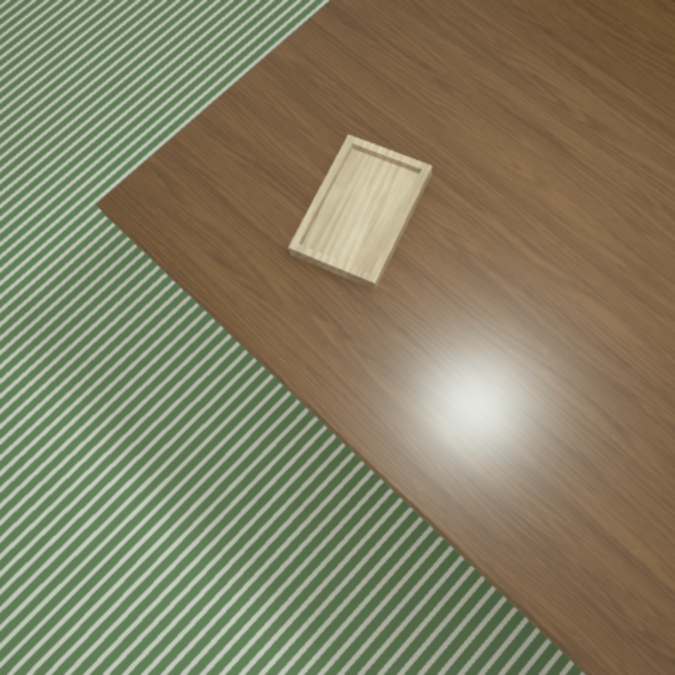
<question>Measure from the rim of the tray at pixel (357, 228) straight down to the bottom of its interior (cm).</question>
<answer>1.0</answer>
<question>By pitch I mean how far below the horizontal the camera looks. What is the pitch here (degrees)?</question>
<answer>72</answer>
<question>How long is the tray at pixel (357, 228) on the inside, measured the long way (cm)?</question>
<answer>12.5</answer>
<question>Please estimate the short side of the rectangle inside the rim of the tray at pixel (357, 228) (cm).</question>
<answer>7.8</answer>
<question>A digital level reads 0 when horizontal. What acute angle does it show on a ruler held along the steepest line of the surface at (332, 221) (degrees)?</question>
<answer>0</answer>
